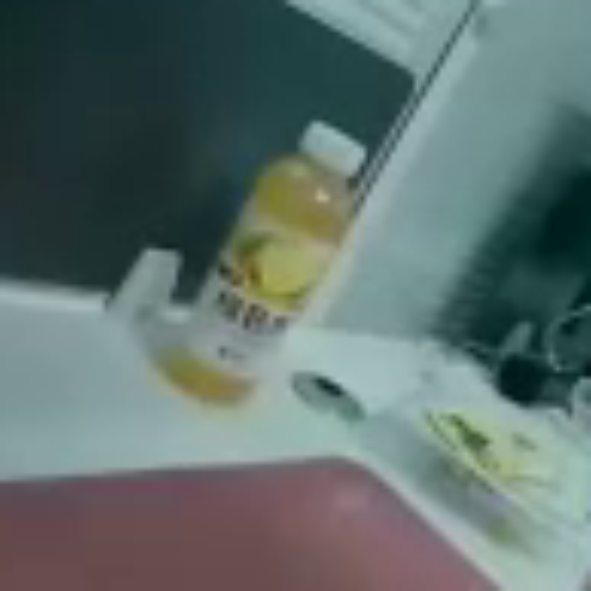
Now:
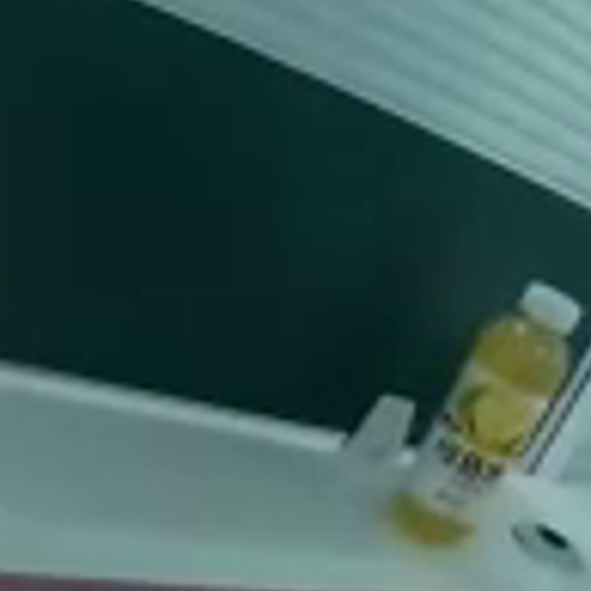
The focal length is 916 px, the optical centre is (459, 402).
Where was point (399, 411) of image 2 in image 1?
[164, 264]
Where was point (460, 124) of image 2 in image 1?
out of view
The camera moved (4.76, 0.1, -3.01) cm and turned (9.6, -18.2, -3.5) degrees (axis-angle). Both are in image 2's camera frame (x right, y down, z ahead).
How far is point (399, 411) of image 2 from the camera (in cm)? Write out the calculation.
Same point in image 1: (164, 264)
Lens distortion: too large to triangulate
Depth by eye ≈ 70.2 cm
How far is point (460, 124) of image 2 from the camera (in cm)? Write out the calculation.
Same point in image 1: out of view, so can't triangulate
Depth by eye ≈ 63.1 cm
